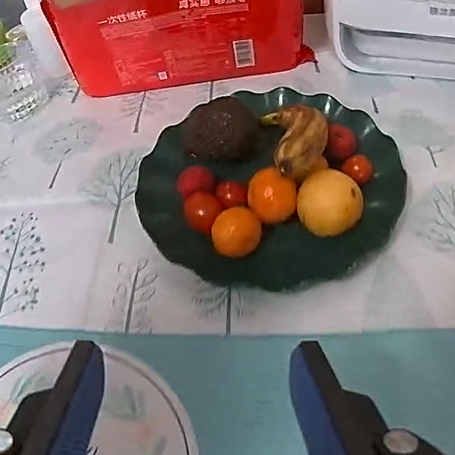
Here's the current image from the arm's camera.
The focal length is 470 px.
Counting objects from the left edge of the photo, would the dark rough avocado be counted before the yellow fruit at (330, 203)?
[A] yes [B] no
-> A
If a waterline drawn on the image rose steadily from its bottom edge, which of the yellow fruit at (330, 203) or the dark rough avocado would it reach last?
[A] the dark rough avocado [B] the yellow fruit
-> A
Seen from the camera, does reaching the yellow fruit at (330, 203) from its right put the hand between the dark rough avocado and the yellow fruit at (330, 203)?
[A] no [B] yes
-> A
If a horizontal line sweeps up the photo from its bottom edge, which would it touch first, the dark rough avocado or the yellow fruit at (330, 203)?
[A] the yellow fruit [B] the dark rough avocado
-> A
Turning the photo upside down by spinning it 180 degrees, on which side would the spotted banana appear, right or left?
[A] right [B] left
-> B
